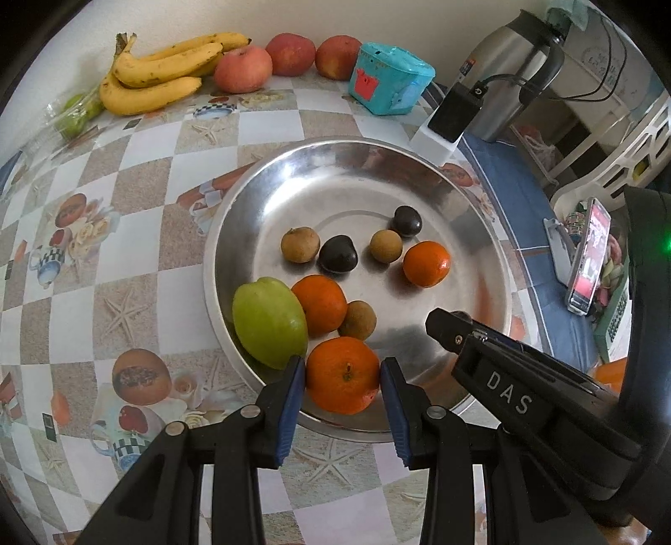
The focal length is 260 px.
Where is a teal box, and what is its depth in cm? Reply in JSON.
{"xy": [390, 80], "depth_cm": 21.2}
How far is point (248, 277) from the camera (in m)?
0.17
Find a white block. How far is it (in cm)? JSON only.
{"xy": [433, 145], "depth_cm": 24.4}
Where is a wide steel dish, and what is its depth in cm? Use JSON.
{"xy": [218, 235], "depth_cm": 14.3}
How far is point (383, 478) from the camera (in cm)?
15.0
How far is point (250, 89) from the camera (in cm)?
22.6
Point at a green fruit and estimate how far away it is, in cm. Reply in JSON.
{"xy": [269, 321], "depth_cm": 12.1}
